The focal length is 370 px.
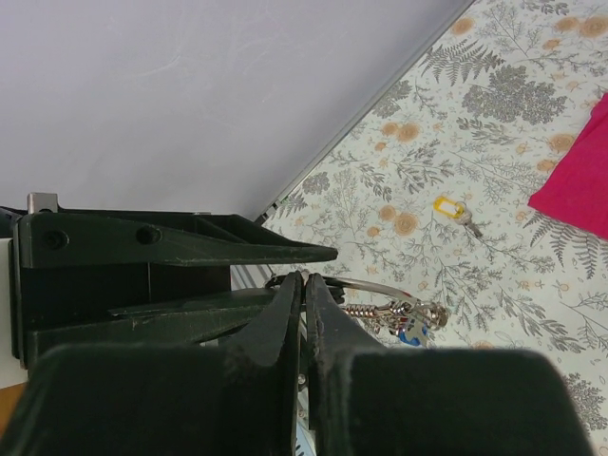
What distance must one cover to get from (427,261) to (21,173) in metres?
0.649

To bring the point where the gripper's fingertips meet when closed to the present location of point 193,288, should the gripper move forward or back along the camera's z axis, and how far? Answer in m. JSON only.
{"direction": "forward", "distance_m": 0.045}

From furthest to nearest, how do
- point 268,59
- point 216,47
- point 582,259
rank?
point 268,59, point 216,47, point 582,259

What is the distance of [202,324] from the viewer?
15.6 centimetres

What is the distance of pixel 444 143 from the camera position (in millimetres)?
613

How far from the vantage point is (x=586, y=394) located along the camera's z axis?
391 mm

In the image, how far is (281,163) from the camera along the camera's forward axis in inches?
31.92

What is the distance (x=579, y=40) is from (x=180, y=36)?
0.606 meters

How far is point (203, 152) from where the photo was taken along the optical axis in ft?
2.324

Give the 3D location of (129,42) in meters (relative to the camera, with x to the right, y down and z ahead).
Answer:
(-0.264, -0.282, 0.546)

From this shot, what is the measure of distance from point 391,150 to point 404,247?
0.632 ft

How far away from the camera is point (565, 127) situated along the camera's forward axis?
51.4 cm

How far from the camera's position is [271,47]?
0.647 metres

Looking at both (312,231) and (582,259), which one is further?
(312,231)

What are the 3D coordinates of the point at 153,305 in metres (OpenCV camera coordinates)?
(-0.066, 0.031, 0.158)

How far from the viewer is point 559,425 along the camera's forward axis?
1.18 inches

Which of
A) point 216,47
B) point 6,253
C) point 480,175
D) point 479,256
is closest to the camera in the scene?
point 6,253

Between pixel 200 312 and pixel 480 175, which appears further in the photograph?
pixel 480 175

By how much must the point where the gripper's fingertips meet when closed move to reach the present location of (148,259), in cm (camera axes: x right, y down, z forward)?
(-6.5, -0.7, 0.4)

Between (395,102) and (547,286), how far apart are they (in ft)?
1.405

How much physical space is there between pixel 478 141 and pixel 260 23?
15.90 inches

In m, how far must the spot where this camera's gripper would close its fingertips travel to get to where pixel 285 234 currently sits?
0.587

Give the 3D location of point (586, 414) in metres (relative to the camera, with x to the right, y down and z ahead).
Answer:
(0.292, 0.191, 0.385)

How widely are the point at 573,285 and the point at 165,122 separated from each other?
649 mm

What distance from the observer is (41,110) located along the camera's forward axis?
0.546 m

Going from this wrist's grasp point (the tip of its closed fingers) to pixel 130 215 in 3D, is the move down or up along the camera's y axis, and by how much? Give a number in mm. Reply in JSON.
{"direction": "up", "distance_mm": 27}

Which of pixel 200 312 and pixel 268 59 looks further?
pixel 268 59
